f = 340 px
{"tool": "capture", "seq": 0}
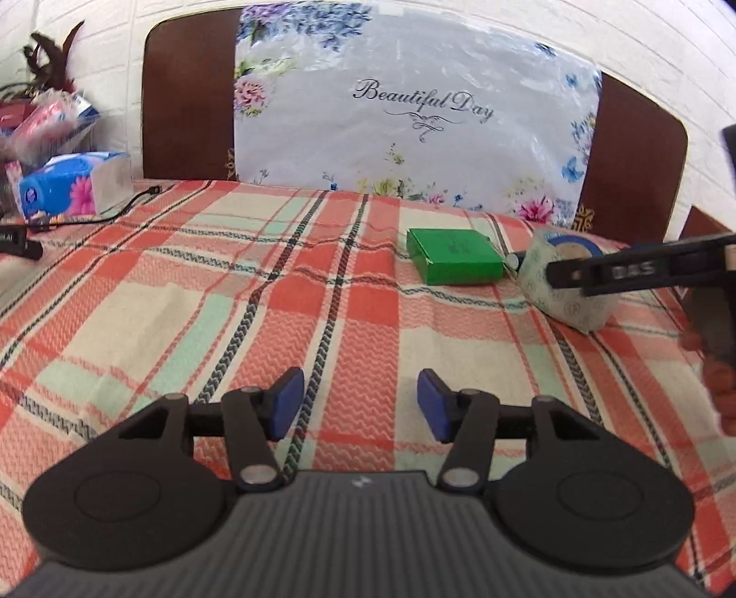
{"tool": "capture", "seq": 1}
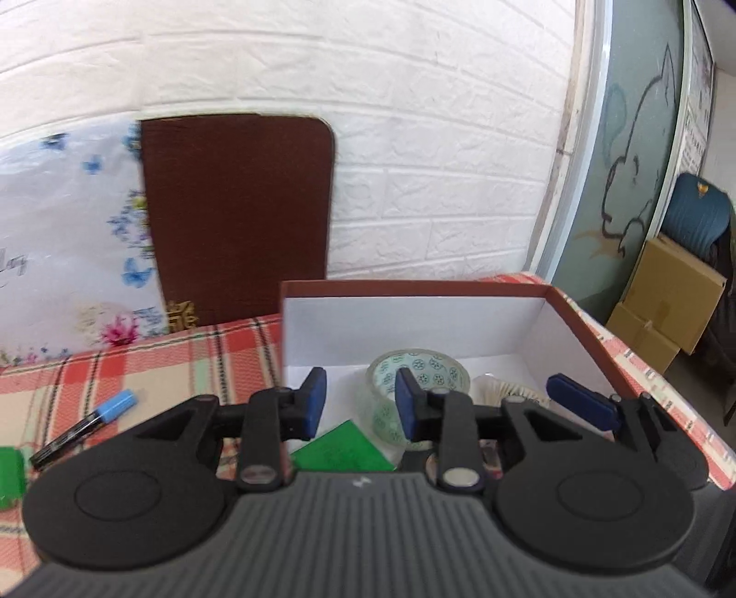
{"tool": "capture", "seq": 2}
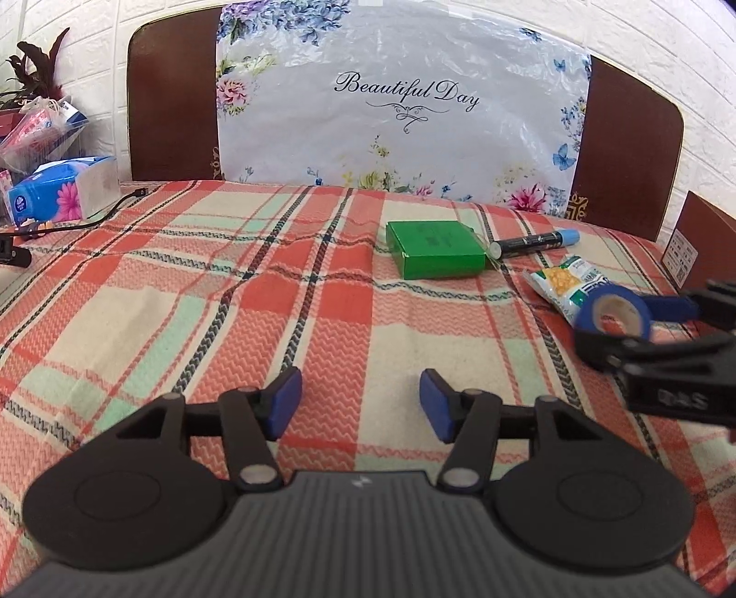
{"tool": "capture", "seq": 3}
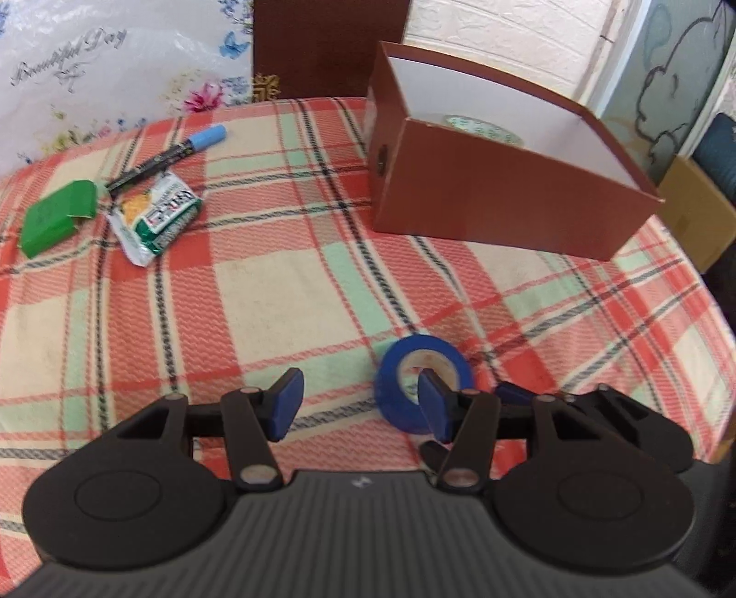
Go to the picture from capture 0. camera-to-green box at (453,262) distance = 0.230 meters.
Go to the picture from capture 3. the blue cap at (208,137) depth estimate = 0.294 meters.
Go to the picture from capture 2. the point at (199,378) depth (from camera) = 0.154 meters.
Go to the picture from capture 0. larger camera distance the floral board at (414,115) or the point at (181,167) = The point at (181,167).
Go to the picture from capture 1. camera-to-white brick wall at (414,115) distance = 0.396 meters.
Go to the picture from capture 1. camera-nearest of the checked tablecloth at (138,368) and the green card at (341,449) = The green card.
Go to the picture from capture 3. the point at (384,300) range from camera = 0.232 meters.
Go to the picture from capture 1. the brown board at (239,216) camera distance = 0.344 meters.
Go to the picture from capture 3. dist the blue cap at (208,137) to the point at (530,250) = 0.334 meters.
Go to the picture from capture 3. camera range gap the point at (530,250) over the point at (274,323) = 0.088 meters.
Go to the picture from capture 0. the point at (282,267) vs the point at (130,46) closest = The point at (282,267).
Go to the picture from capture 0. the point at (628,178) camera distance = 0.365 meters.
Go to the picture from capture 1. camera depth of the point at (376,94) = 0.359 meters.
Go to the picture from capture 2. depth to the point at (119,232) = 0.266 meters.
